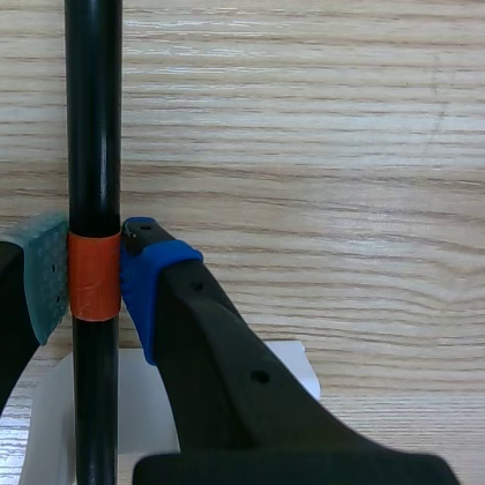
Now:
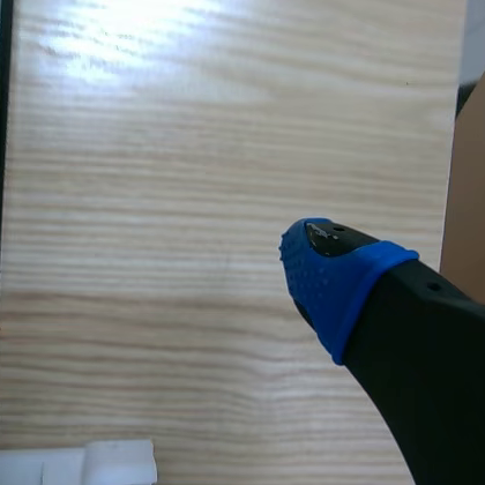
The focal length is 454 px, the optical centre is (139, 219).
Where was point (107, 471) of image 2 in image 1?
hidden
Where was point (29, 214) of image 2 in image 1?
[151, 52]
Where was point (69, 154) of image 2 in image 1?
out of view
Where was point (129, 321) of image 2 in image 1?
[287, 202]
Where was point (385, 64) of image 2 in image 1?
out of view
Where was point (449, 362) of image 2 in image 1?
on the gripper
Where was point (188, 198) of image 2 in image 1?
[398, 15]
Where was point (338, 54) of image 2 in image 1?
out of view
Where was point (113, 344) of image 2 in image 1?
[263, 231]
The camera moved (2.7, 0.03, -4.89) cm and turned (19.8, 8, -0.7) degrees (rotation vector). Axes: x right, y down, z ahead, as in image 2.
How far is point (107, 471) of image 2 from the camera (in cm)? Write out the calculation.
Same point in image 1: hidden, so can't triangulate
Estimated depth: about 16.0 cm
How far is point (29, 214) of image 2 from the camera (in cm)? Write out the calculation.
Same point in image 1: (151, 52)
Lens distortion: small
With the camera's turn undone = (151, 52) rotated by (-19.8, -8, 0.7) degrees = (89, 215)
Parallax in x = 89 - 29 = 60 px
Pixels from centre = 89 - 139 = -50 px
Depth = (focal length * move right - pixels from centre * move ahead) / parallax = (454 * 2.7 - (-50) * (-4.89)) / 60 = (1225.8 - 244.5) / 60 = 981.3 / 60 = 16.4 cm
